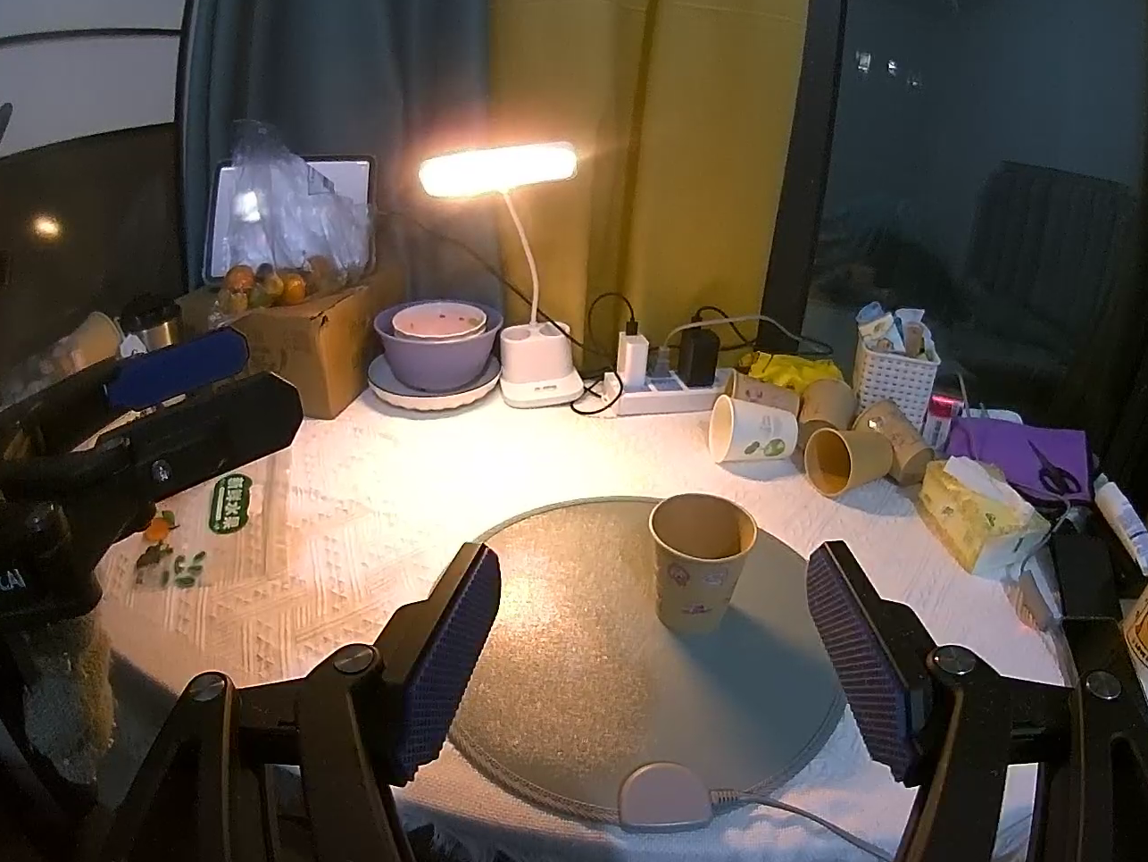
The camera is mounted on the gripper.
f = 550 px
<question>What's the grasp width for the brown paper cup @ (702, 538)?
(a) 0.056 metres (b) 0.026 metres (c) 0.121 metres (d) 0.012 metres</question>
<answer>(a) 0.056 metres</answer>
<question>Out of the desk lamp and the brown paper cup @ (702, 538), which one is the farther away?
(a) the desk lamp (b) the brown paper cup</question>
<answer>(a) the desk lamp</answer>
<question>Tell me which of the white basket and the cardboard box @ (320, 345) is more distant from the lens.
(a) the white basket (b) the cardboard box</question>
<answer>(a) the white basket</answer>
